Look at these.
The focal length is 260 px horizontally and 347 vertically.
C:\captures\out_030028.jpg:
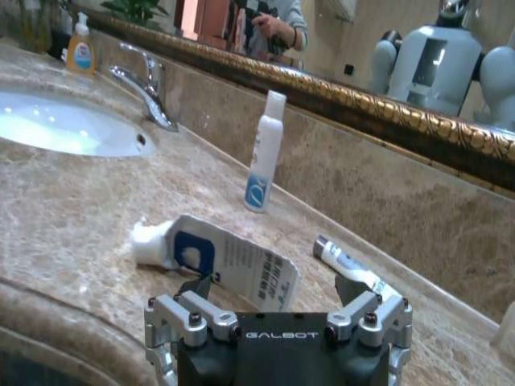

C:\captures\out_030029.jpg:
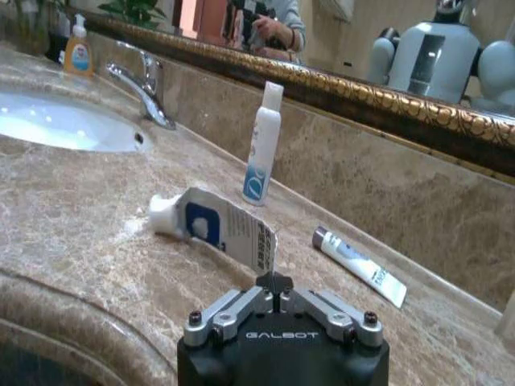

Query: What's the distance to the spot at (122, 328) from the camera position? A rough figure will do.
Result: 0.17 m
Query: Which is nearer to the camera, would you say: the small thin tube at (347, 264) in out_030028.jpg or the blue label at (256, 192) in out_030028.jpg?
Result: The small thin tube
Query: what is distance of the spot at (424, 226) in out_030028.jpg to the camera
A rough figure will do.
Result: 0.40 m
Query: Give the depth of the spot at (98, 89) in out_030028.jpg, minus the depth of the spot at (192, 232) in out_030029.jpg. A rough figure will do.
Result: 0.56 m
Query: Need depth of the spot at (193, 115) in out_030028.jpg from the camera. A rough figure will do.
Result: 0.72 m
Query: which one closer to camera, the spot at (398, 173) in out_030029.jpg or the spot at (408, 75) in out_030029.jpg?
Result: The spot at (398, 173) in out_030029.jpg
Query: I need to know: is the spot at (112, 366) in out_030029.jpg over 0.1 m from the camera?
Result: Yep
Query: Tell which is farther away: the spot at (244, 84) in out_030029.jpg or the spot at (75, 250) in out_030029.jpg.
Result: The spot at (244, 84) in out_030029.jpg
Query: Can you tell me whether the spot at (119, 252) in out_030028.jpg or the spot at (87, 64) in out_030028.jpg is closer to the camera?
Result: The spot at (119, 252) in out_030028.jpg
